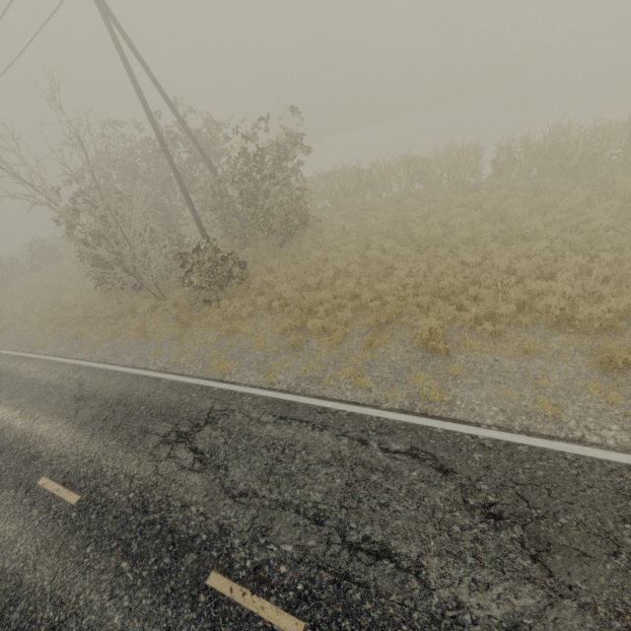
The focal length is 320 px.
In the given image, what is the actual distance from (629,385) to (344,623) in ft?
20.8

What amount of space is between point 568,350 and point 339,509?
5.82 metres

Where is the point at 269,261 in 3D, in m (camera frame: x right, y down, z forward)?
(-2.12, -2.49, 14.60)

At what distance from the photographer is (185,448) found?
24.2ft

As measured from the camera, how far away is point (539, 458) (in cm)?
517

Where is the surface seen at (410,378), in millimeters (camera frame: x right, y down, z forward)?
(2230, 1467, 7395)

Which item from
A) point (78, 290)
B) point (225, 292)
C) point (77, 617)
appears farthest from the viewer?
point (78, 290)

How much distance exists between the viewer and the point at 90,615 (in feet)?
17.0

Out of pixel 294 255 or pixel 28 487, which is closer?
pixel 28 487

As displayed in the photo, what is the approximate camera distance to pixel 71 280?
2206 cm

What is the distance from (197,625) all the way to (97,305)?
55.5 ft

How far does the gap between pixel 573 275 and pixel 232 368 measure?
32.9 ft

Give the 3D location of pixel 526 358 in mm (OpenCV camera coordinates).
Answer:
(4653, 944, 6941)

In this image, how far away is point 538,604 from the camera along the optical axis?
3.85 meters

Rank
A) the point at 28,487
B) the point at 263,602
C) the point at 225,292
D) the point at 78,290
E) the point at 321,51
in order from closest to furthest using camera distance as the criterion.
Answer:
the point at 263,602
the point at 28,487
the point at 225,292
the point at 78,290
the point at 321,51

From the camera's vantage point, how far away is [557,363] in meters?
6.64

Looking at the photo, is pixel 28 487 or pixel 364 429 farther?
pixel 28 487

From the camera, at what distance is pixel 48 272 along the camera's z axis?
26062 mm

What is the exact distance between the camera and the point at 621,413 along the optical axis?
5.52 m

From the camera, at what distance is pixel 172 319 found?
13297mm

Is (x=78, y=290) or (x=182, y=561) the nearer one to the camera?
(x=182, y=561)

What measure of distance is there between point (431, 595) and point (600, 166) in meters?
15.8
